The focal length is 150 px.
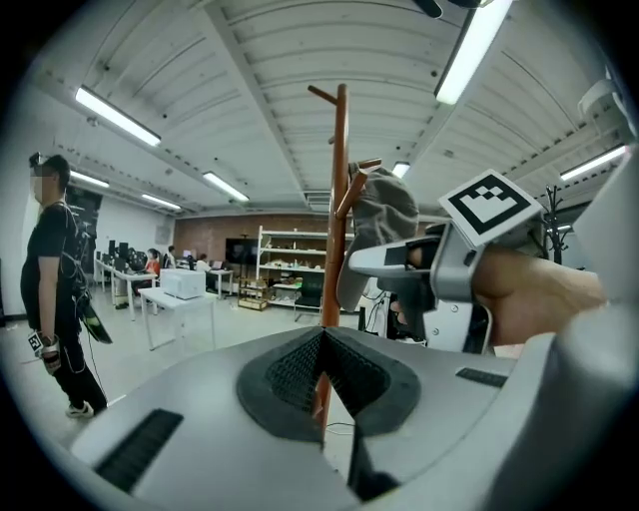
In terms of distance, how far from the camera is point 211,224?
4.240 m

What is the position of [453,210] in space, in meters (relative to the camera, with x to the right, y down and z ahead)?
(0.110, -0.036, 0.100)

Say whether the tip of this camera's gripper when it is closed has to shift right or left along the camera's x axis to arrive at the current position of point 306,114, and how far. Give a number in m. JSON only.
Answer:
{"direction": "left", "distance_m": 0.194}

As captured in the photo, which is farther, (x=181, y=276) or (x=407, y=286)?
(x=181, y=276)

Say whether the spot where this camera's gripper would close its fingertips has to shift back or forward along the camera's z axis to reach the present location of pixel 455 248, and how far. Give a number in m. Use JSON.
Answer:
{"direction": "back", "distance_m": 0.020}

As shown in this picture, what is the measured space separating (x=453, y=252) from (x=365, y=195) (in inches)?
6.66

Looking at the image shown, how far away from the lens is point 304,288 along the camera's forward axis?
3.125 m

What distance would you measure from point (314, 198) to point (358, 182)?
137.19 inches

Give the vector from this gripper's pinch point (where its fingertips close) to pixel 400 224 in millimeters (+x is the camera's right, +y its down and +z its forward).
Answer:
(124, -102, 125)

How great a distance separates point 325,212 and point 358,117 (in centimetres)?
267.2

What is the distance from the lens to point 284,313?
10.444 ft

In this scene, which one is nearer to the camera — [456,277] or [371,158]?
[456,277]

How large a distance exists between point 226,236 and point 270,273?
6.349 feet

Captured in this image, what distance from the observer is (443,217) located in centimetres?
362.4

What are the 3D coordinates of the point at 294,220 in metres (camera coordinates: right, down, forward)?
(-0.769, -0.915, 4.079)

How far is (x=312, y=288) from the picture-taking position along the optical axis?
122.61 inches

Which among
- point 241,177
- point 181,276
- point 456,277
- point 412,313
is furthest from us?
point 241,177

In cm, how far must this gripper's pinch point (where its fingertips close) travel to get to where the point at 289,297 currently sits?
383.3

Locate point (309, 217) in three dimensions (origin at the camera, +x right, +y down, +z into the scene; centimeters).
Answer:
(-35.2, -98.9, 405.8)

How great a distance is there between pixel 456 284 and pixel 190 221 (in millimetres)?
6496

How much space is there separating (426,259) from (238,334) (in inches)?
107.31

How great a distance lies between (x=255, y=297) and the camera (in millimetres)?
3586

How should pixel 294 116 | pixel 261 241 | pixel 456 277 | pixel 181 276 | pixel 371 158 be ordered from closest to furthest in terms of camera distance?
1. pixel 456 277
2. pixel 181 276
3. pixel 294 116
4. pixel 371 158
5. pixel 261 241

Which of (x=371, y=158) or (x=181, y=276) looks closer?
(x=181, y=276)

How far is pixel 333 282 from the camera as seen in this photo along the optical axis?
0.249 m

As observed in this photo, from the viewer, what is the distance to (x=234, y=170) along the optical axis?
8.263 feet

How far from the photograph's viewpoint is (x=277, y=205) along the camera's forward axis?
13.481 feet
